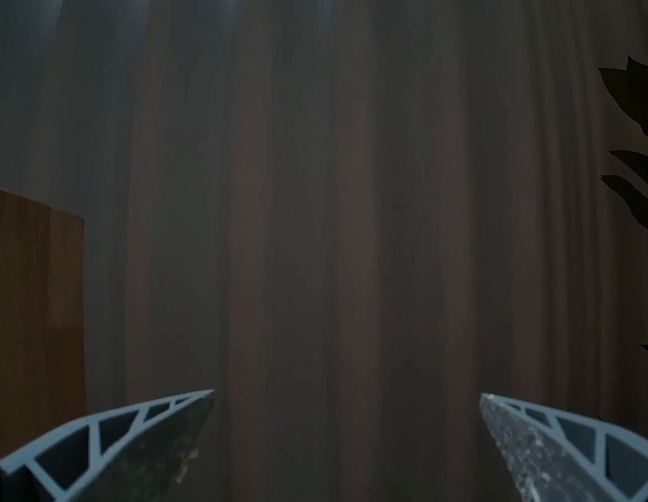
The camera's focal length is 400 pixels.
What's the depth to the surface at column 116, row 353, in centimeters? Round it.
The camera is 82 centimeters from the surface at column 116, row 353.
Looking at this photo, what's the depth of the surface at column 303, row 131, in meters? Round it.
It's about 0.89 meters away.
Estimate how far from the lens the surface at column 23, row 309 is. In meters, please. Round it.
That's 0.26 meters.
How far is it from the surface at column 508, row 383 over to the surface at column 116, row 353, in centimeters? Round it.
I'd say 86 centimeters.
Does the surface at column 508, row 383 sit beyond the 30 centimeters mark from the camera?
yes
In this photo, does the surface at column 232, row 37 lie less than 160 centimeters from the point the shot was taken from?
yes
